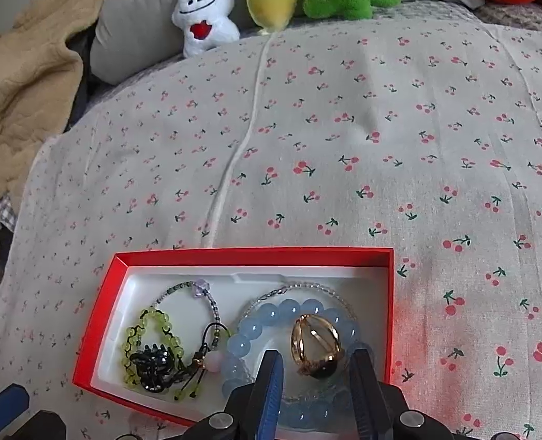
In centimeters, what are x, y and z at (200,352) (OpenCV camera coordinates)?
(-3.9, 6.9, 15.7)

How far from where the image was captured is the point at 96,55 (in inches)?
26.63

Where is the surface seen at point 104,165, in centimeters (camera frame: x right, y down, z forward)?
(-25.5, -9.3, 43.7)

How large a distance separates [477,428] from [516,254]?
11.3 centimetres

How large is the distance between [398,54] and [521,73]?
14.1 cm

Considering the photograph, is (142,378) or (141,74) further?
(141,74)

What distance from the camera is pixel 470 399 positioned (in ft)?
0.39

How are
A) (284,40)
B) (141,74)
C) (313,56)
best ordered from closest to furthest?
(313,56), (284,40), (141,74)

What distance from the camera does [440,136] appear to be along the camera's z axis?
0.796 feet

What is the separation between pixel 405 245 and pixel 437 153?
90 mm

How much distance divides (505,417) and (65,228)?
0.51m

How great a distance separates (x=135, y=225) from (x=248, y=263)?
0.18 metres

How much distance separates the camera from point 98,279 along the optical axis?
28.0 centimetres

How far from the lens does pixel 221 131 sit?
13.96 inches

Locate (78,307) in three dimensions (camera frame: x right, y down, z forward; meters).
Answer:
(-0.194, 0.075, 0.266)

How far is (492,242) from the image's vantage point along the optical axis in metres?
0.17

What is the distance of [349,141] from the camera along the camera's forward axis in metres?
0.26

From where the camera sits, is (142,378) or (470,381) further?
(142,378)

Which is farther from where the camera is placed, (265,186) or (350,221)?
(265,186)

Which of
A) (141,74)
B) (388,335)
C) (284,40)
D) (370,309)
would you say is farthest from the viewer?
(141,74)

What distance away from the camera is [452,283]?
0.545 ft

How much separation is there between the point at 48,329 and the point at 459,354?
37.5 centimetres

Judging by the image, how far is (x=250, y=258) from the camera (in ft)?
0.56
